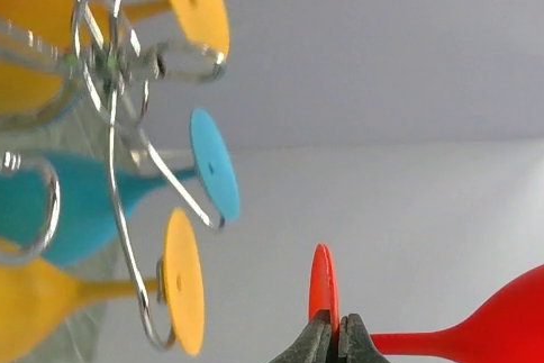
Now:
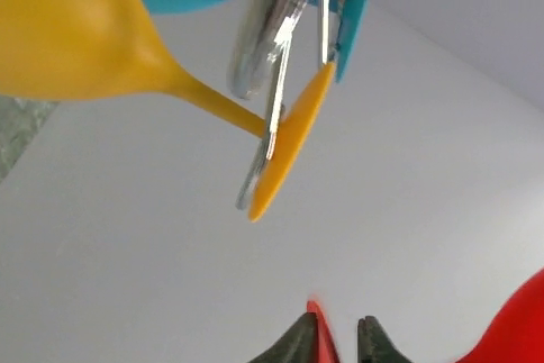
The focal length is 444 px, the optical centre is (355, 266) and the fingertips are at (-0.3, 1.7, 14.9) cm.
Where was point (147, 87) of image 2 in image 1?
[58, 312]
